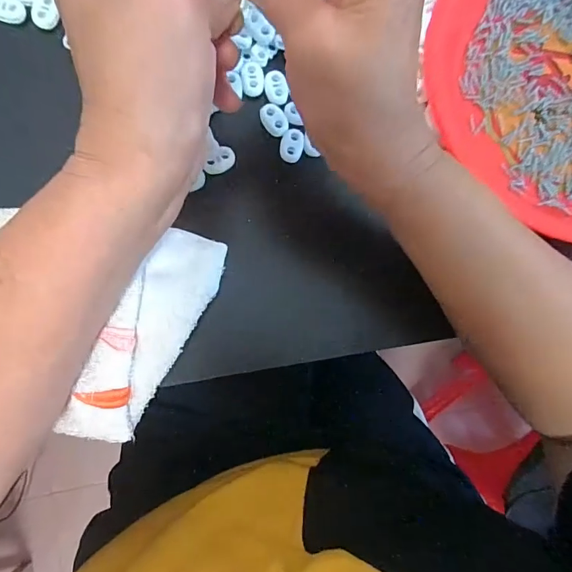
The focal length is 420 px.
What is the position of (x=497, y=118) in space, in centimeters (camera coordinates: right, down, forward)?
(15.2, -11.8, 31.7)

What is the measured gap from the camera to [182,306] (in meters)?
0.25

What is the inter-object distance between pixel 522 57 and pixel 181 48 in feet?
0.91

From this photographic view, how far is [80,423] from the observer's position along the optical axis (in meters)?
0.23

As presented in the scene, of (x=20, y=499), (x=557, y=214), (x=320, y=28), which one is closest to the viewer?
(x=320, y=28)

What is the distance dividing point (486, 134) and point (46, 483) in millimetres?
1054

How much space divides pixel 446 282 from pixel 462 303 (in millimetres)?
16

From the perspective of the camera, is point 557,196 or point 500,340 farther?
point 557,196

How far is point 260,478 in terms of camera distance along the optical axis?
285 millimetres

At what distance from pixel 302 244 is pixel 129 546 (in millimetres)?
229

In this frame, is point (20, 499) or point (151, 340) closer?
point (151, 340)

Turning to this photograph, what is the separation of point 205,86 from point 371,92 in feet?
0.23

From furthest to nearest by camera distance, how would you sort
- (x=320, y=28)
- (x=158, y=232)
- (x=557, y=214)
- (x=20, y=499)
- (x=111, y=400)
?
(x=20, y=499)
(x=557, y=214)
(x=111, y=400)
(x=158, y=232)
(x=320, y=28)

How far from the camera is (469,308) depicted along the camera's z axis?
0.24 meters

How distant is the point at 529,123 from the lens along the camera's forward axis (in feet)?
1.04

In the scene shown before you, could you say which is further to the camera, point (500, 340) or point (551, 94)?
point (551, 94)

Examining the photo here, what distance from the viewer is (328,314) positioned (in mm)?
301

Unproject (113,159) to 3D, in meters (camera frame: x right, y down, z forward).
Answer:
(-0.069, -0.049, 0.175)

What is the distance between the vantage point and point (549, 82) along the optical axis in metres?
0.33

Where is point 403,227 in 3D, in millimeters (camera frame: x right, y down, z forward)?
(61, -29, 223)

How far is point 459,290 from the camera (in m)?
0.24

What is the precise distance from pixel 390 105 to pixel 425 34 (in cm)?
15.9

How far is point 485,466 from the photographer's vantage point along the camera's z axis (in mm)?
584
